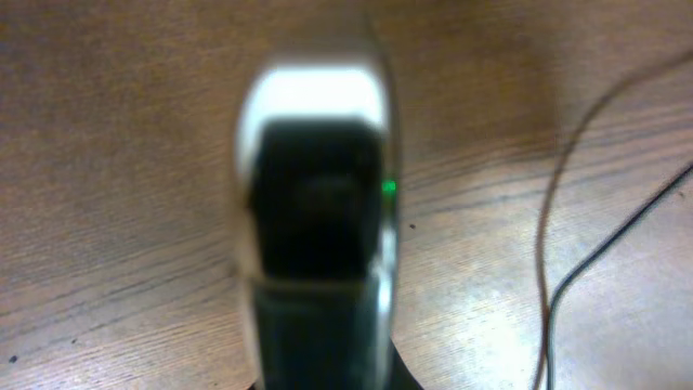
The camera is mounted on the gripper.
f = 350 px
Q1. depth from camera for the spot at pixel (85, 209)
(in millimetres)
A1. 160

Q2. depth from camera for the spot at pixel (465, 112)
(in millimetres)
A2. 194

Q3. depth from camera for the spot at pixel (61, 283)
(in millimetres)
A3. 164

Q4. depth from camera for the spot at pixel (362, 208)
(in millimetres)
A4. 189

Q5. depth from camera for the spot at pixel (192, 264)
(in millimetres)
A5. 175

